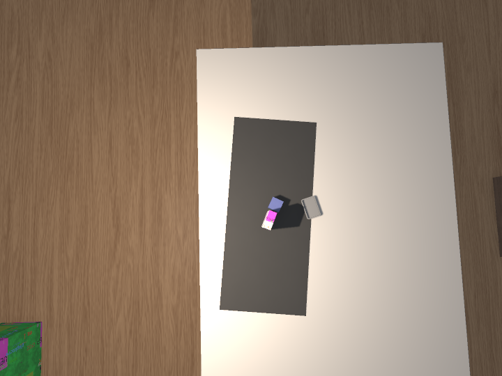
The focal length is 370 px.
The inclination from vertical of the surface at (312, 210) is 90°.
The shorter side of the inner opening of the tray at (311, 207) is 41 millimetres.
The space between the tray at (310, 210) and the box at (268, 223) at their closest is 96 millimetres.
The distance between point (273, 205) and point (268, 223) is 110 millimetres.
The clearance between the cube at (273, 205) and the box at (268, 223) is 9 millimetres.
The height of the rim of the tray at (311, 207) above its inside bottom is 8 millimetres.
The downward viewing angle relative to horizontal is 84°.
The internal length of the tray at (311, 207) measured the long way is 63 millimetres.
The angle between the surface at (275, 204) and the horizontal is 0°.
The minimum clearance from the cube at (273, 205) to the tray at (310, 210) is 60 millimetres.
